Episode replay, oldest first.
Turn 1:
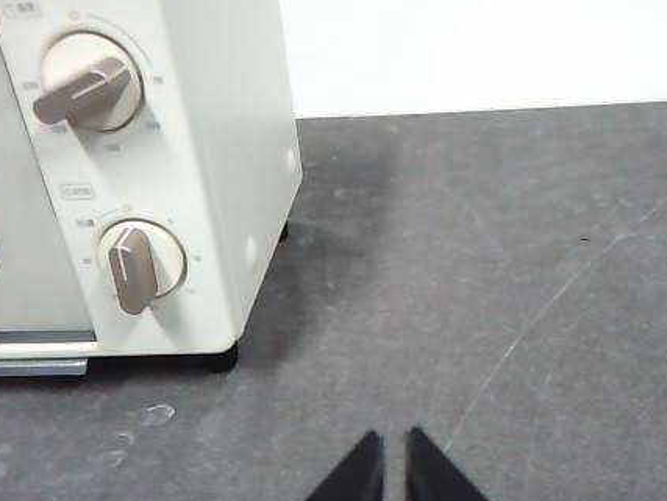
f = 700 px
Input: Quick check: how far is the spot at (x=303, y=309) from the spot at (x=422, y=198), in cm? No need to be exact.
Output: approx. 17 centimetres
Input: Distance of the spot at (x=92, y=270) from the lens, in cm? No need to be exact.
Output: approx. 31 centimetres
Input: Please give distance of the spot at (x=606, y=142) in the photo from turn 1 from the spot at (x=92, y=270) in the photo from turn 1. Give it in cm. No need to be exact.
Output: approx. 46 centimetres
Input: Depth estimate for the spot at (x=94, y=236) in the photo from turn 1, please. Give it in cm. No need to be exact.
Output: approx. 31 centimetres
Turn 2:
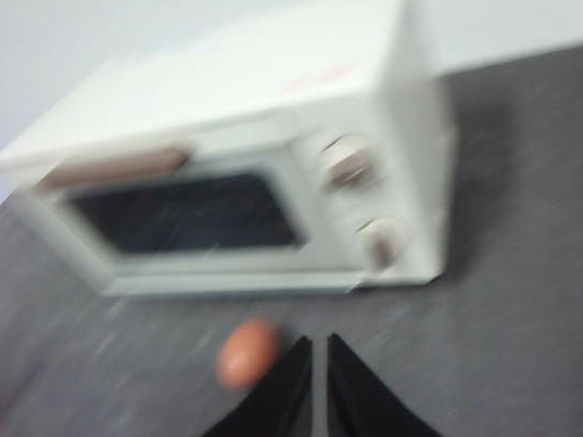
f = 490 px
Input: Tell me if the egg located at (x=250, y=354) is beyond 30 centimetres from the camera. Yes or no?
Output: yes
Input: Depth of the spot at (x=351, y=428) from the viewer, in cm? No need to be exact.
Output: approx. 8 centimetres
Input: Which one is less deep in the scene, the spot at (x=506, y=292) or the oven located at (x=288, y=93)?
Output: the oven located at (x=288, y=93)
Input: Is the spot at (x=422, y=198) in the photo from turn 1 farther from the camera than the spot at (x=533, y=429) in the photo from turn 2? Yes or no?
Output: yes
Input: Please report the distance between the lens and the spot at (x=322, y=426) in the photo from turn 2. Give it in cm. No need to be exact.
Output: approx. 35 centimetres
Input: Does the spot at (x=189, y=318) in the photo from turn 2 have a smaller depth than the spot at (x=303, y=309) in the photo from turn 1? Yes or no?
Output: no
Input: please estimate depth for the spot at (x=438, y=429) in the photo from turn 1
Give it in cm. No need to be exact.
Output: approx. 31 centimetres
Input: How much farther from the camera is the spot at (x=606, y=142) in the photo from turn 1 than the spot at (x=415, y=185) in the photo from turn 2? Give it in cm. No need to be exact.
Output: 26 centimetres
